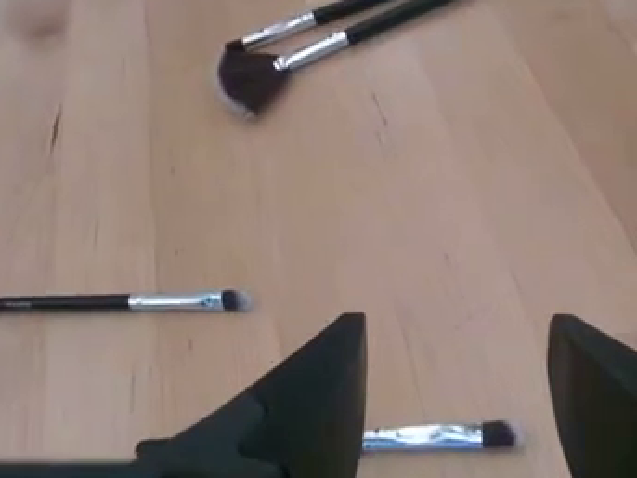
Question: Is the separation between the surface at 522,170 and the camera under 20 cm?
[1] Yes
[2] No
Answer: [2] No

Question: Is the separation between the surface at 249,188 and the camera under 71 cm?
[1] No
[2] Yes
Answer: [2] Yes

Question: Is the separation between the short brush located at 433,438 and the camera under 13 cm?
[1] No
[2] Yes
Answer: [1] No

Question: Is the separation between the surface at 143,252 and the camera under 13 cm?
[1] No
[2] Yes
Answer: [1] No

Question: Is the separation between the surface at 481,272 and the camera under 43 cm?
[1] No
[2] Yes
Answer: [2] Yes

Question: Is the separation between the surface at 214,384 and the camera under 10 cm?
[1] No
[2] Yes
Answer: [1] No

